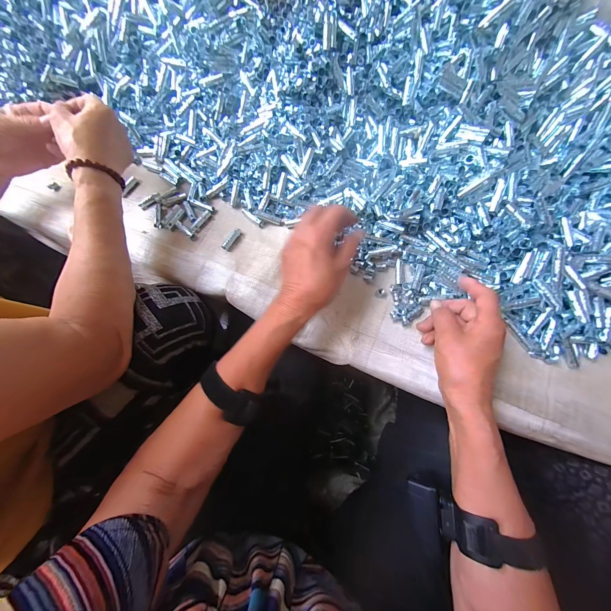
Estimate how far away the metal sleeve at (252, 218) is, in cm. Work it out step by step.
Endpoints: (241, 209), (263, 226)
Real size ≈ 4.4 cm
Apparent size = √((263 − 241)² + (226 − 209)²) = 28 px
Focal length ≈ 260 px
Distance from the camera = focal length × real size ÷ apparent size = 260 × 4.4 ÷ 28 = 40.9 cm
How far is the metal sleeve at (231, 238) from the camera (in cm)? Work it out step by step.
Endpoints: (240, 229), (224, 250)
Real size ≈ 4.0 cm
Apparent size = √((240 − 224)² + (250 − 229)²) = 26 px
Distance from the camera = focal length × real size ÷ apparent size = 260 × 4.0 ÷ 26 = 40.0 cm
